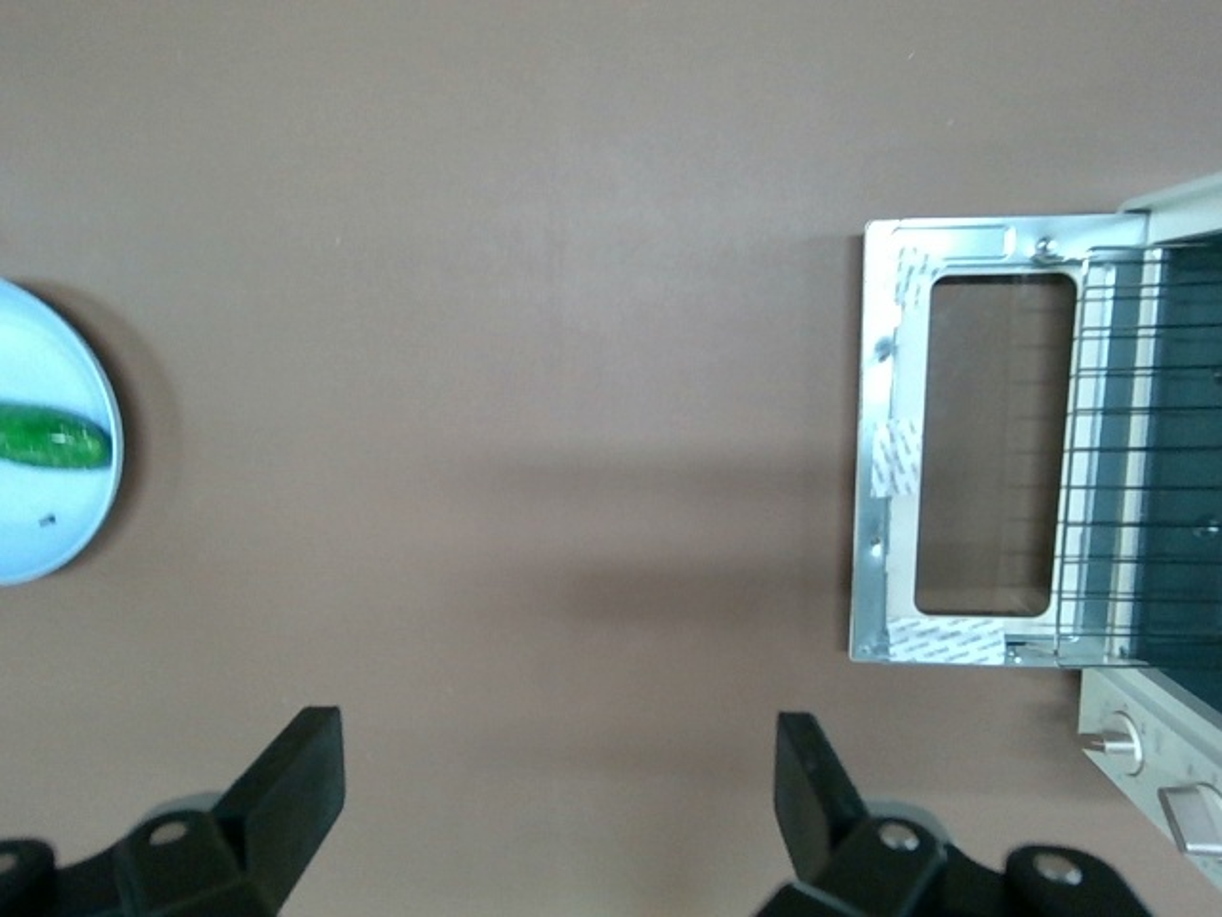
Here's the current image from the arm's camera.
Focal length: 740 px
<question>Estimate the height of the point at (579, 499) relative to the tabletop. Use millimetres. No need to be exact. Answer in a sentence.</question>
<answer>Measured up from the tabletop, the point at (579, 499) is at 0 millimeters.</answer>
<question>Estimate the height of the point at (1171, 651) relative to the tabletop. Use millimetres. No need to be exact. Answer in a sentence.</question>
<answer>The point at (1171, 651) is 46 millimeters above the tabletop.</answer>
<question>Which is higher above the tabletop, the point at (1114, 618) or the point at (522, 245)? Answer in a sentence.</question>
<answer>The one that's higher is the point at (1114, 618).</answer>
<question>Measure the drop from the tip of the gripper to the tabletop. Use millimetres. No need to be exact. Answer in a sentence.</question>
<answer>The fingertips are 371 millimeters off the tabletop.</answer>
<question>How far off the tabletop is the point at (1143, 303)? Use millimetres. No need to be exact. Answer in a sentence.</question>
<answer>The point at (1143, 303) is 45 millimeters above the tabletop.</answer>
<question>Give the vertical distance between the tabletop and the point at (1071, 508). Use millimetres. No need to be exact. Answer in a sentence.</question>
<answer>Measured up from the tabletop, the point at (1071, 508) is at 37 millimeters.</answer>
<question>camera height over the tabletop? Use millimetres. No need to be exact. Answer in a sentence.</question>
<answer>The lens's height over the tabletop is 515 millimeters.</answer>
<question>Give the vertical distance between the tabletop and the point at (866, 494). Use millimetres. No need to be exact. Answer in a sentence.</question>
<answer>Relative to the tabletop, the height of the point at (866, 494) is 34 millimeters.</answer>
